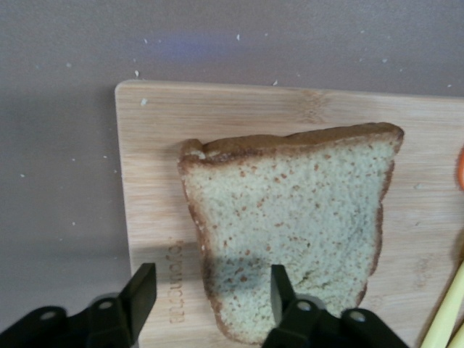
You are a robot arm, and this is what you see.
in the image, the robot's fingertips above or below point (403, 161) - below
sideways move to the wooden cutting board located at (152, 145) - 30mm to the left
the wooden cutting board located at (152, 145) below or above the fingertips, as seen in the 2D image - above
